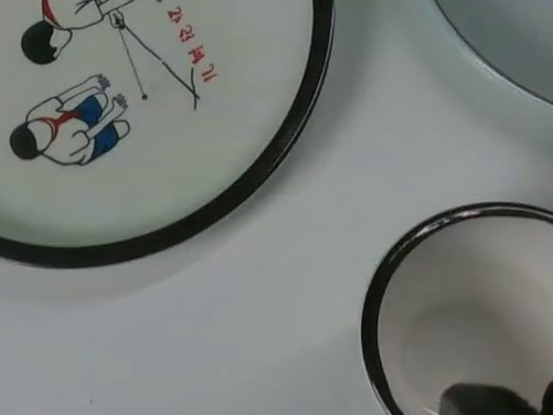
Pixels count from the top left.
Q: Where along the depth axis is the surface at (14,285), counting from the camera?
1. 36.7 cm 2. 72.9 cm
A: 1
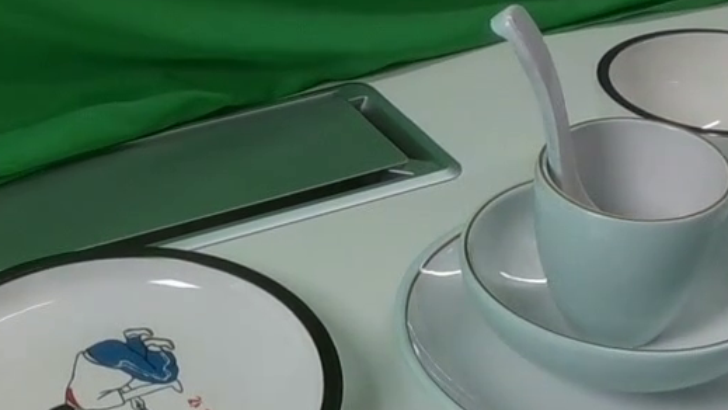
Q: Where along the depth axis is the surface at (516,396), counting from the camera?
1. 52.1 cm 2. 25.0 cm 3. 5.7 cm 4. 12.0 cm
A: 1
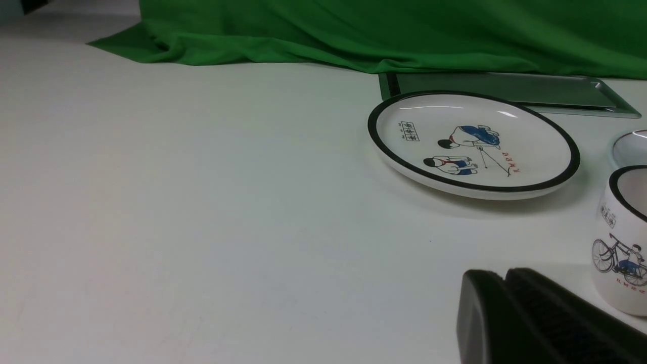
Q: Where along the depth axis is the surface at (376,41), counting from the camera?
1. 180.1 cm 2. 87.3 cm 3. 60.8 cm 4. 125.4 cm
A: 3
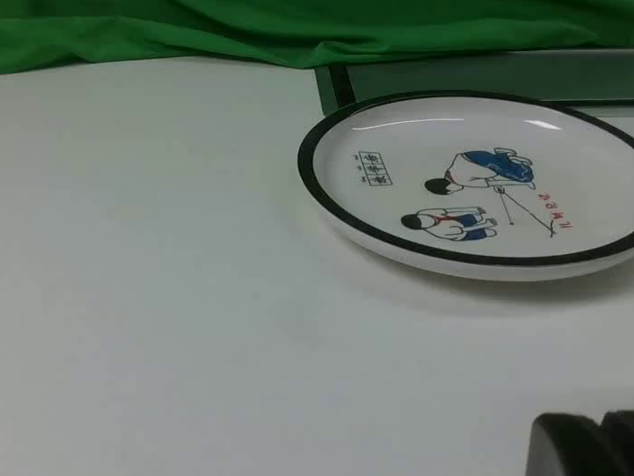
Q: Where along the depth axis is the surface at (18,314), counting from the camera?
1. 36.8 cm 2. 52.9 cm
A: 1
